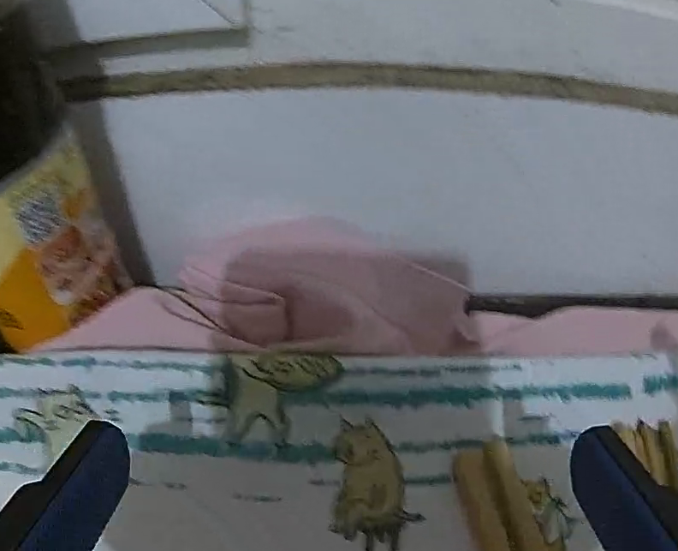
camera to the pink cloth near x=331, y=293 distance pls
[cm]
Answer: 18.2 cm
what depth is the point at x=600, y=122 at
[cm]
Answer: 16.1 cm
What depth does the camera see the point at x=25, y=212 at? [cm]
Answer: 13.1 cm
